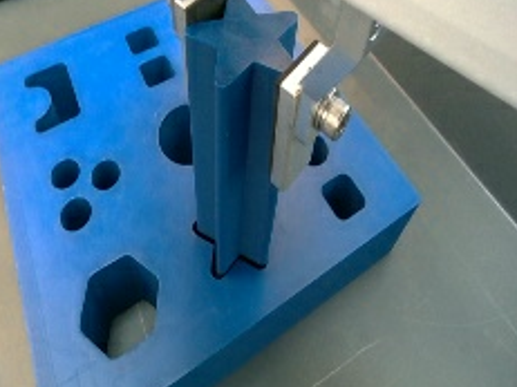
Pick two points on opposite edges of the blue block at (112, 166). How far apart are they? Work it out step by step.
Real size ≈ 24.1 cm
Edge pixels: (26, 54), (254, 352)
Apparent size = √((254 - 26)² + (352 - 54)²) = 375 px
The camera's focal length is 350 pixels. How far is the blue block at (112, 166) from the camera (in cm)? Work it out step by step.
Depth = focal length × real size / apparent size = 350 × 24.1 / 375 = 22.5 cm
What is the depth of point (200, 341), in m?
0.177
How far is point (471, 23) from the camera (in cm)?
6.5
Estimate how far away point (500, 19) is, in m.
0.062
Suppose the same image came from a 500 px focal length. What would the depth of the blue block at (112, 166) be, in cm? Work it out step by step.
Depth = focal length × real size / apparent size = 500 × 24.1 / 375 = 32.1 cm
